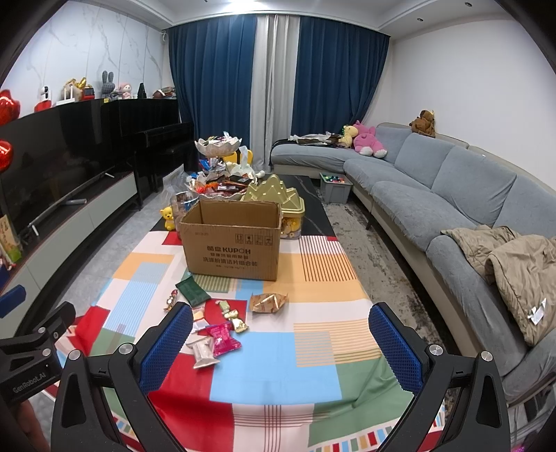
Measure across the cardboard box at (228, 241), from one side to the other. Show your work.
Actual size ≈ 20.5 cm
Opposite edges: (225, 276), (232, 200)
Apparent size = √((232 − 225)² + (276 − 200)²) = 76 px
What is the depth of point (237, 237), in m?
0.46
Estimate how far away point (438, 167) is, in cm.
138.9
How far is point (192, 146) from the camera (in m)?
2.47
